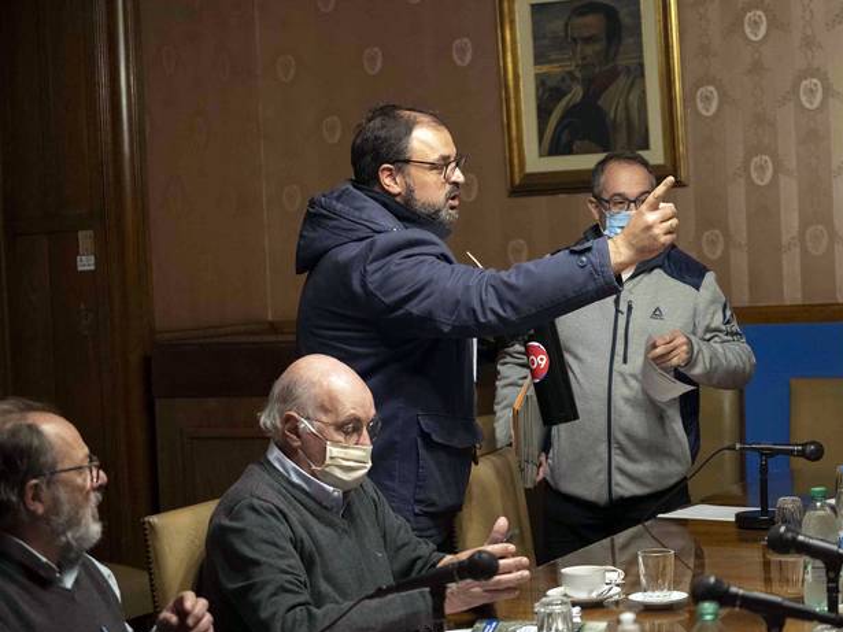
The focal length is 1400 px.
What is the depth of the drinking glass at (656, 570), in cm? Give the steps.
Edge pixels: (656, 548), (656, 592)
True span across the line of sight ≈ 7.7 cm
Span in the image = 592 - 548 = 44 px
Depth = focal length · true span / span in the image = 1400 · 7.7 / 44 = 245.0 cm
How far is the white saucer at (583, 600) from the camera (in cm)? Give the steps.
Edge pixels: (545, 594), (621, 594)
True span across the line of sight ≈ 13.1 cm
Span in the image = 621 - 545 = 76 px
Depth = focal length · true span / span in the image = 1400 · 13.1 / 76 = 241.3 cm
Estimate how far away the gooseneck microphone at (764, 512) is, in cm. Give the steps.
Edge pixels: (765, 443), (765, 530)
True span across the line of sight ≈ 19.3 cm
Span in the image = 530 - 443 = 87 px
Depth = focal length · true span / span in the image = 1400 · 19.3 / 87 = 310.6 cm
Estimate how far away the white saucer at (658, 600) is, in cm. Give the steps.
Edge pixels: (628, 600), (688, 598)
True span across the line of sight ≈ 10.1 cm
Span in the image = √((688 - 628)² + (600 - 598)²) = 60 px
Depth = focal length · true span / span in the image = 1400 · 10.1 / 60 = 235.7 cm
